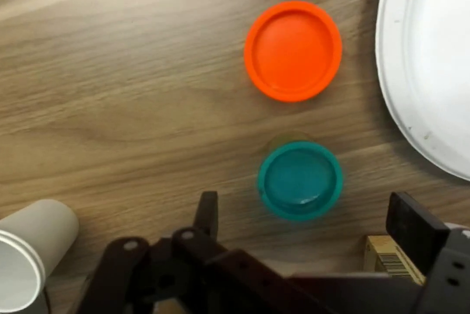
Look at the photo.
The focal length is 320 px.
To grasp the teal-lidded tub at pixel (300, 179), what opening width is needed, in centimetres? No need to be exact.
6cm
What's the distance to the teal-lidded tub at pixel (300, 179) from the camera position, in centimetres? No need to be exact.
22cm
